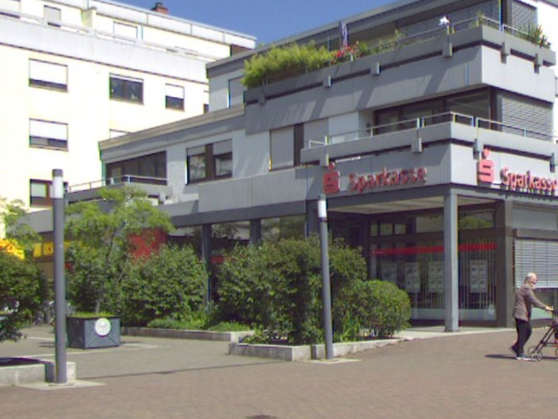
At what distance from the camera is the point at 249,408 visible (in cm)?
932

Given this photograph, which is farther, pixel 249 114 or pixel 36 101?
pixel 36 101

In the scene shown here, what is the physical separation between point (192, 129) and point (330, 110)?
7218mm

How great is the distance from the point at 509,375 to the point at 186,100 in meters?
36.1

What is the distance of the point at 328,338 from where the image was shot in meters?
16.1

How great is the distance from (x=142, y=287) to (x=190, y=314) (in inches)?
65.2

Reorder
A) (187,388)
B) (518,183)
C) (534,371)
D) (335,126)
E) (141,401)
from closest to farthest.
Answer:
(141,401)
(187,388)
(534,371)
(518,183)
(335,126)

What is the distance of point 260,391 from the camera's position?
1076 centimetres

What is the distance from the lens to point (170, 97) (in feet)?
153

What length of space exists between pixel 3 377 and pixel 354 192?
1235cm

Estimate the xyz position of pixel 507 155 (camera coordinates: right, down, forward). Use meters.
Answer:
(5.90, -1.32, 22.04)

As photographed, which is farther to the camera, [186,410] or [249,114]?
[249,114]

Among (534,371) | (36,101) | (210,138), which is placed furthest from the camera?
(36,101)

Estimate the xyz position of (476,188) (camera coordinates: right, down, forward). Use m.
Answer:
(4.91, -0.50, 21.21)

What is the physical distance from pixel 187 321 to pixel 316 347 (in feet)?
28.4

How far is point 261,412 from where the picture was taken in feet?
29.8

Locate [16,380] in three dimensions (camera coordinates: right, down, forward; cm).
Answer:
(-382, 240, 1274)

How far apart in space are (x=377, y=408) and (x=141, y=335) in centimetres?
1713

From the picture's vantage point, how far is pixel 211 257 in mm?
27946

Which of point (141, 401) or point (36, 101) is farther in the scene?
point (36, 101)

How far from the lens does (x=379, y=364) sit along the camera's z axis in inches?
573

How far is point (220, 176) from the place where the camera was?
1225 inches

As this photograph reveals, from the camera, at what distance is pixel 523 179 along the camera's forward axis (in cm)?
2227
